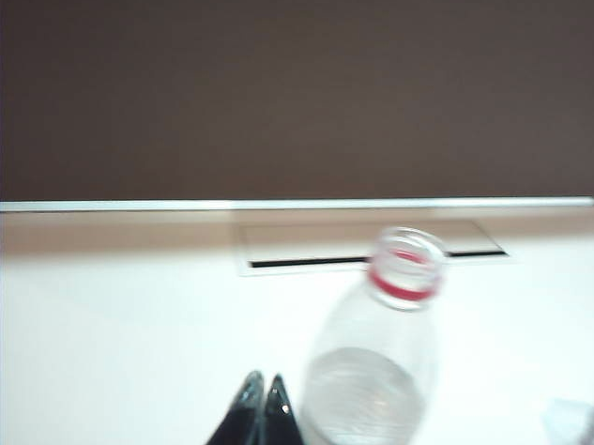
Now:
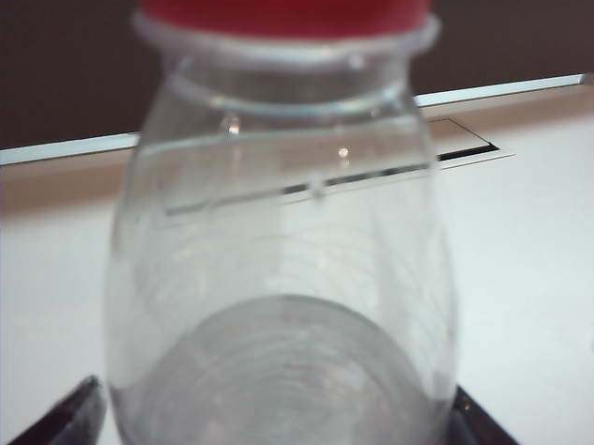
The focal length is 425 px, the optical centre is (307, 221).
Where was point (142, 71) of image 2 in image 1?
[250, 158]
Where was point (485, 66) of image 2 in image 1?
[507, 183]
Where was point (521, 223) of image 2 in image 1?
[511, 318]
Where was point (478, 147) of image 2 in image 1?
[490, 250]
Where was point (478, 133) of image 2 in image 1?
[493, 238]
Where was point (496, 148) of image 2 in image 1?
[505, 253]
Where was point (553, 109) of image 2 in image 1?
[560, 226]
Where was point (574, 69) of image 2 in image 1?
[583, 192]
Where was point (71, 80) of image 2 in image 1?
[202, 158]
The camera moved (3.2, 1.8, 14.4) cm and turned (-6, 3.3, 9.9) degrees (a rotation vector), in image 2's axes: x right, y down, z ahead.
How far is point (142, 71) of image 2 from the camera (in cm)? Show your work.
Match in image 1: (250, 158)
Lens distortion: small
Corrected for the turn = (250, 158) rotated by (6, -3.3, -9.9) degrees = (209, 124)
Parallax in x = 209 - 142 = 67 px
Pixels from centre = 209 - 307 = -98 px
Depth = (focal length * move right - pixels from centre * move ahead) / parallax = (425 * 3.2 - (-98) * 14.4) / 67 = (1360 - (-1411.2)) / 67 = 2771.2 / 67 = 41.4 cm
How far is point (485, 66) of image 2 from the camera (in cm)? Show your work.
Match in image 1: (507, 183)
Lens distortion: small
Corrected for the turn = (507, 183) rotated by (6, -3.3, -9.9) degrees = (468, 107)
Parallax in y = 107 - 66 = 41 px
Pixels from centre = 107 - 221 = -114 px
Depth = (focal length * move down - pixels from centre * move ahead) / parallax = (425 * 1.8 - (-114) * 14.4) / 41 = (765 - (-1641.6)) / 41 = 2406.6 / 41 = 58.7 cm
